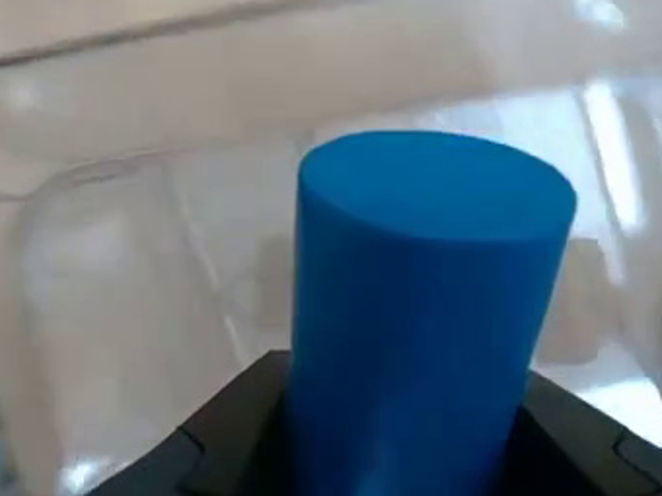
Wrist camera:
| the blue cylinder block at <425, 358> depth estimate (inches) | 3 |
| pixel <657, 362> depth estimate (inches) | 7 |
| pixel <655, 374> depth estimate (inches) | 7 |
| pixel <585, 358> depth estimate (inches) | 7 |
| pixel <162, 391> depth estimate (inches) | 8 |
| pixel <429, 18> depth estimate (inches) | 7 |
